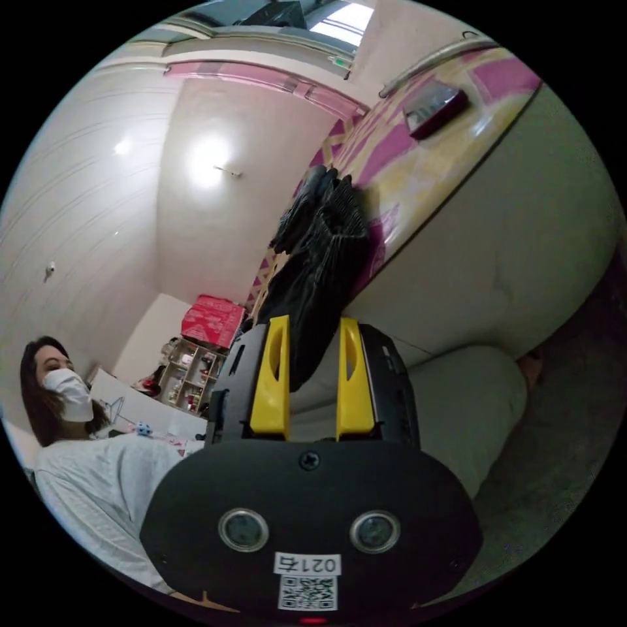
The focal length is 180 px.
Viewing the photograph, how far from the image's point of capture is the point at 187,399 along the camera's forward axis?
2.731m

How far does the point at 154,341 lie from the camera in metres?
2.833

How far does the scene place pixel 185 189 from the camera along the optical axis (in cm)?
183.7

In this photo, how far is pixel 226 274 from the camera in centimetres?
303.5

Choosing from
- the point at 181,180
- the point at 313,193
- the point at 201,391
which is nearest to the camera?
the point at 313,193

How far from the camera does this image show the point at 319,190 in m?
0.589

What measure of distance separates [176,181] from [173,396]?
345.5cm

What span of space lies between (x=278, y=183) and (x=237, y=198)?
0.600 meters

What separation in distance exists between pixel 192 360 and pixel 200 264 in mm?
1796

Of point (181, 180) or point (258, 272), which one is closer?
point (181, 180)

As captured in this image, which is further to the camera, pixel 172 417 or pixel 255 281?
pixel 255 281

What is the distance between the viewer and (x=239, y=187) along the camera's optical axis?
1.919 meters

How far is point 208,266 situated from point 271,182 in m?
1.860

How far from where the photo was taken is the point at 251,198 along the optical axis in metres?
2.047

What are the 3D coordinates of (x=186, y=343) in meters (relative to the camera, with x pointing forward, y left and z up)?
(3.098, 2.533, -0.485)

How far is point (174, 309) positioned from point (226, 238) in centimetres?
218.6

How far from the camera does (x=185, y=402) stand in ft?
8.827

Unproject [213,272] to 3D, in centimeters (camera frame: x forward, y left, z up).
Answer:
(300.2, 186.2, 82.2)

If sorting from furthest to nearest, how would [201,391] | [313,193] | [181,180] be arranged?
[201,391], [181,180], [313,193]

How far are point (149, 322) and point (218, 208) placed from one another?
2773mm

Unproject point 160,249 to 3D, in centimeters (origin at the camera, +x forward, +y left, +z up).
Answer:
(255.2, 283.9, 125.1)

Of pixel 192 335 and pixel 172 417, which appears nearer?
pixel 172 417

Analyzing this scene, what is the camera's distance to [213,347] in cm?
316.5
